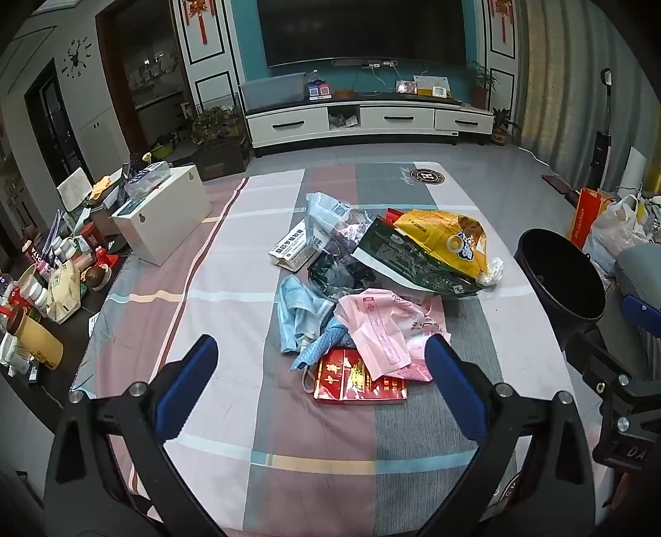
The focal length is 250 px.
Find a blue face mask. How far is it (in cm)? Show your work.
Position in the image: (301, 318)
Edge pixels: (281, 350), (309, 289)
Span in the image = √((309 − 281)² + (350 − 289)²) = 67 px
True span ≈ 7.7 cm
Distance = focal length × true span / span in the image = 250 × 7.7 / 67 = 28.7 cm
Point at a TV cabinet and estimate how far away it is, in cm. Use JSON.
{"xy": [372, 120], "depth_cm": 166.6}
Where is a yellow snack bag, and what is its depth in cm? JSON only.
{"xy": [446, 240], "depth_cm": 24.2}
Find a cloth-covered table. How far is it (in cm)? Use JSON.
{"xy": [231, 264], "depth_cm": 39.7}
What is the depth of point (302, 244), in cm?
37.5
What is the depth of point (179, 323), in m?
0.323
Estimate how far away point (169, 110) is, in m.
2.594
